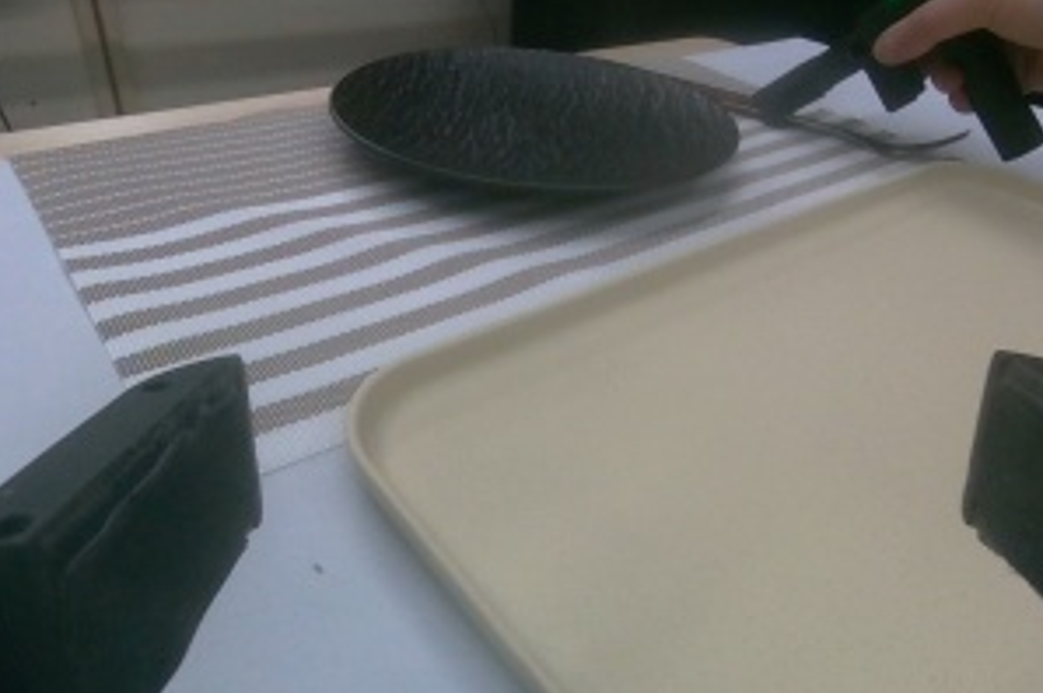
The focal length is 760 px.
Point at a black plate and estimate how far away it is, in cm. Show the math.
Pixel: (512, 117)
Edge pixels: (330, 101), (738, 138)
Size in the image = sqrt((738 - 330)^2 + (138 - 101)^2) = 410 px
True size: about 20.4 cm
Depth = focal length * true size / size in the image = 760 * 20.4 / 410 = 37.8 cm
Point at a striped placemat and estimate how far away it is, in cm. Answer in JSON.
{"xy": [257, 246], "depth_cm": 29.6}
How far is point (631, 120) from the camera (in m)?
0.425
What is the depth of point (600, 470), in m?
0.208
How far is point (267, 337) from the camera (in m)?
0.249
